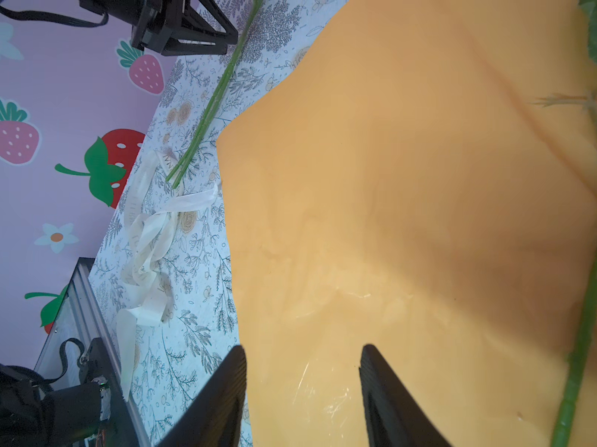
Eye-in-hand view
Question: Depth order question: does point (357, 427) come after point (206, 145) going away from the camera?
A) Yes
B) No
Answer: B

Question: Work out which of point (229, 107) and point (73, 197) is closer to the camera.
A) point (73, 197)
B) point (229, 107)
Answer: B

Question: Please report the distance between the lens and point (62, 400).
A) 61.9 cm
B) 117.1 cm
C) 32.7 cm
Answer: C

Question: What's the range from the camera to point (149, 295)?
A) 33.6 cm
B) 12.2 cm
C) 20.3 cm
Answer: A

